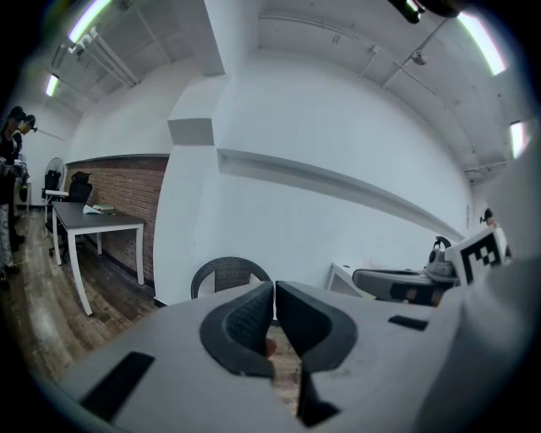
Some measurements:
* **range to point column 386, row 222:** 1.071 m
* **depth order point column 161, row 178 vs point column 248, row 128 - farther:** point column 161, row 178
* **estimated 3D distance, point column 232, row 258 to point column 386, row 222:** 1.542 m
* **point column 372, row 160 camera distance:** 0.901 m
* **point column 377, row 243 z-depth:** 1.067 m
